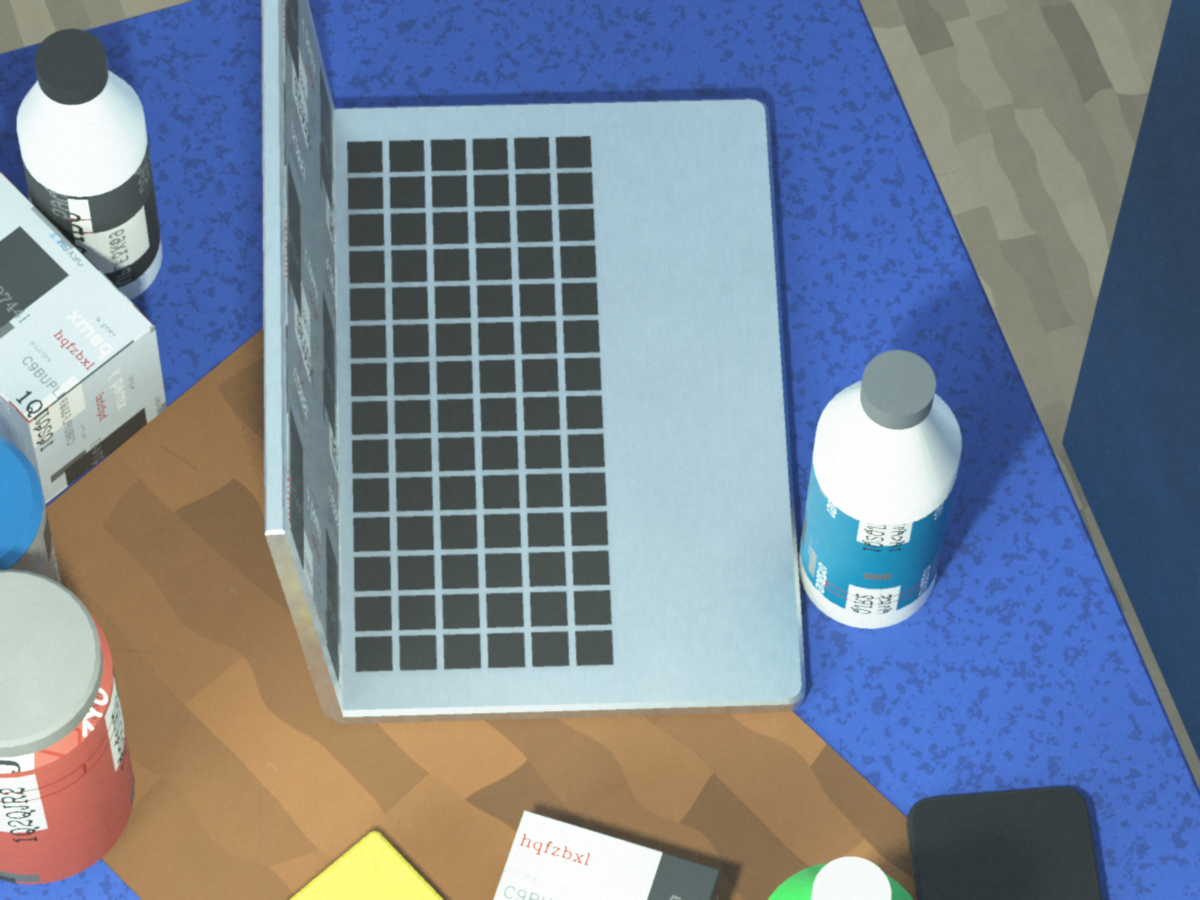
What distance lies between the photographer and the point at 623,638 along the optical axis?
1964 millimetres

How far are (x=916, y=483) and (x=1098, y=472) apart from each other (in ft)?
3.382

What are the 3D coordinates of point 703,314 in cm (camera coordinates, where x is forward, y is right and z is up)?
(203.6, 4.6, 6.1)

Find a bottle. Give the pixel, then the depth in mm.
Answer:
(91,159), 1936 mm

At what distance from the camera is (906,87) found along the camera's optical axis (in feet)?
10.057

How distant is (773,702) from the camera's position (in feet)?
6.409

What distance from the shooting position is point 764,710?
6.427 ft

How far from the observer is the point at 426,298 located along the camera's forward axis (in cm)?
203.5

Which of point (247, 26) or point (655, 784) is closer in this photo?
point (655, 784)

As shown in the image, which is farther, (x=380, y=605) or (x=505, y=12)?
(x=505, y=12)

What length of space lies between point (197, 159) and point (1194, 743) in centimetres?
100.0

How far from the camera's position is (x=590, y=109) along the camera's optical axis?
2.082 m

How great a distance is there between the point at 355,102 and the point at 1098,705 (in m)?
0.445

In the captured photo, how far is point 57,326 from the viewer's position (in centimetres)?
195.0

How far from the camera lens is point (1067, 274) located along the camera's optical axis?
3004mm

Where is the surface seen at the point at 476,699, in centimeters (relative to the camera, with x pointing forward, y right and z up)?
(195.0, -5.3, -10.7)

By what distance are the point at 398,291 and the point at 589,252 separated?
0.088 meters
